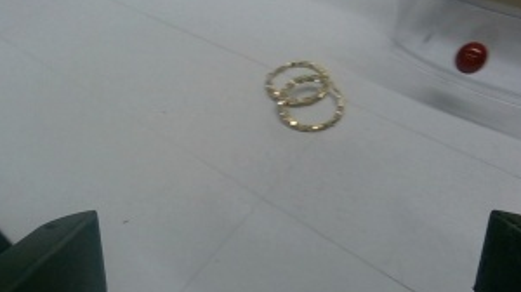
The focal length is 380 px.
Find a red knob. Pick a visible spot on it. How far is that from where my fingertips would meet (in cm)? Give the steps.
Where the fingertips would meet: at (284, 221), depth ≈ 11.2 cm
Red knob: at (471, 58), depth ≈ 21.1 cm
Forward = object depth − fingertip depth = 21.1 − 11.2 = 9.9 cm
Right of the fingertips ≈ 11.3 cm
Down from the fingertips ≈ -8.6 cm
Distance = √(forward² + right² + down²) = √(9.9² + 11.3² + (-8.6)²) = 17.3 cm
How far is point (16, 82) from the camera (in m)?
0.30
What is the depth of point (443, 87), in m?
0.25
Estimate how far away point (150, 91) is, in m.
0.28
